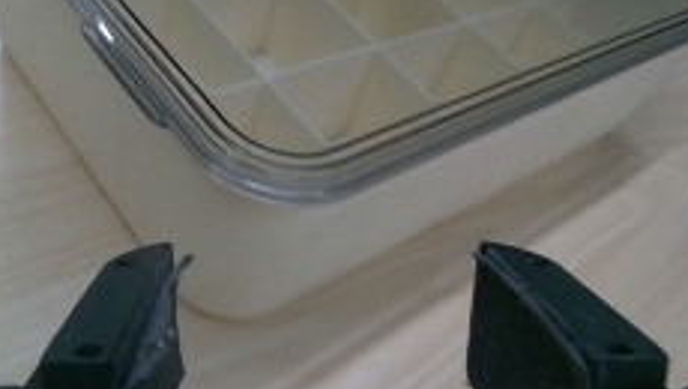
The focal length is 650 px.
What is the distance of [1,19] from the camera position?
0.254m

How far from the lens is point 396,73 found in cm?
26.6

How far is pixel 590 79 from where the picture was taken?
9.35 inches

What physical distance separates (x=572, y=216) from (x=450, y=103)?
0.150 meters

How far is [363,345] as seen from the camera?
0.235 meters

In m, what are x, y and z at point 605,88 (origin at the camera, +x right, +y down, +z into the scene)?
(0.106, -0.043, 0.286)

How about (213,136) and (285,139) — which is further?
(285,139)

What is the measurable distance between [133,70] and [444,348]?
15.1 cm

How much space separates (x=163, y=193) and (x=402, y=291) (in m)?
0.106

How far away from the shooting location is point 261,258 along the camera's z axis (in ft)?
0.632

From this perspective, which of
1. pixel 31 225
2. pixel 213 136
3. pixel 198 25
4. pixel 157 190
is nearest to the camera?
pixel 213 136

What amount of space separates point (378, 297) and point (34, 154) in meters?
0.144

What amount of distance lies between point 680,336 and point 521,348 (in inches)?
9.57

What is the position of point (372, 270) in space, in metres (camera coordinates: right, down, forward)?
(0.011, 0.031, 0.260)

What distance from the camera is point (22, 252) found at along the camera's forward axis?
0.212 metres

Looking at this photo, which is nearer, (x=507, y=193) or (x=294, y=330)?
(x=294, y=330)

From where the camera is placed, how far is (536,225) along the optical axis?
310 mm

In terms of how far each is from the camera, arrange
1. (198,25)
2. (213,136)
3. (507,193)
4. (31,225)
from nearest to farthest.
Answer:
(213,136), (31,225), (198,25), (507,193)

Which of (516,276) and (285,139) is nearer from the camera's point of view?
(516,276)

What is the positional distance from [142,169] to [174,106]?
4.9 centimetres

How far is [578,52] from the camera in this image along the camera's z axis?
24.1cm

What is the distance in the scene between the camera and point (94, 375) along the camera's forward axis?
0.218ft

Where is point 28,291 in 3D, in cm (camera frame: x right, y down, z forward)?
(-10.5, 3.2, 20.4)
